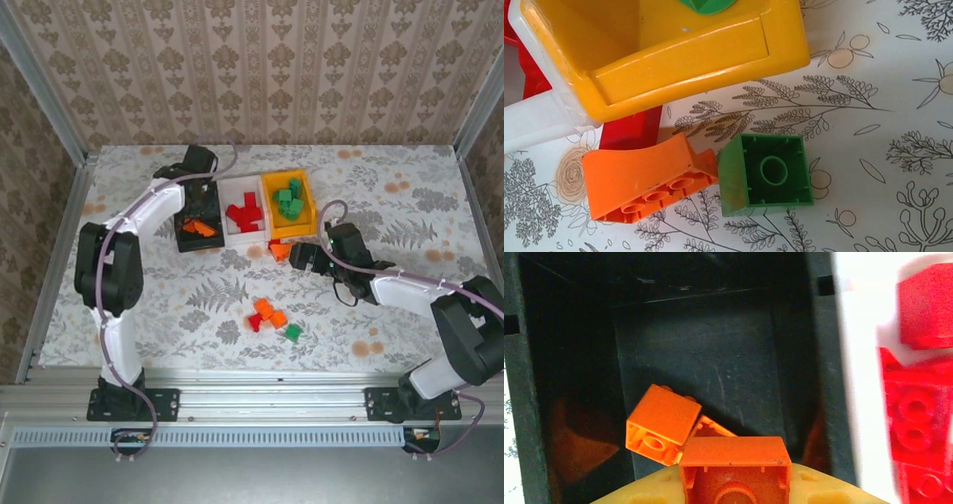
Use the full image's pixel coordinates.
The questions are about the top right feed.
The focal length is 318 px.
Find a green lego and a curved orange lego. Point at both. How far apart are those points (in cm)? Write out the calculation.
Green lego: pixel (766, 172), depth ≈ 14.0 cm
Curved orange lego: pixel (649, 176), depth ≈ 14.9 cm
Gap in the image plane ≈ 5.4 cm
Depth gap = 14.9 - 14.0 = 0.9 cm
Straight-line distance = √(gap in the image plane² + depth gap²) = √(5.4² + 0.9²) = 5.5 cm
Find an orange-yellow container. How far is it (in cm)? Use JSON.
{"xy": [685, 61], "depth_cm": 14.7}
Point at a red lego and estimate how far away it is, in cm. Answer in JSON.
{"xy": [630, 130], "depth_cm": 18.3}
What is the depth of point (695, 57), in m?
0.145
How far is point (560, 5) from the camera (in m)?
0.159
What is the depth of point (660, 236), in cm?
17.7
